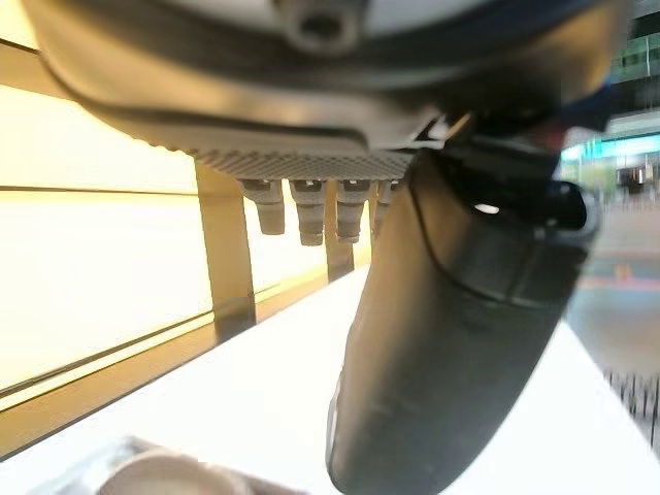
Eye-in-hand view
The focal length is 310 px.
Operator: How far off is the spot at column 385, row 470 from whoever took this picture?
Robot: 84 mm
Operator: What distance separates the spot at column 616, row 455 from the spot at column 551, row 264?
Robot: 355 mm
Operator: distance the spot at column 220, row 104 and the spot at column 316, row 96
Robot: 16 mm
Operator: Compute the depth of the spot at column 57, row 52 in camera coordinates.
Robot: 46 mm
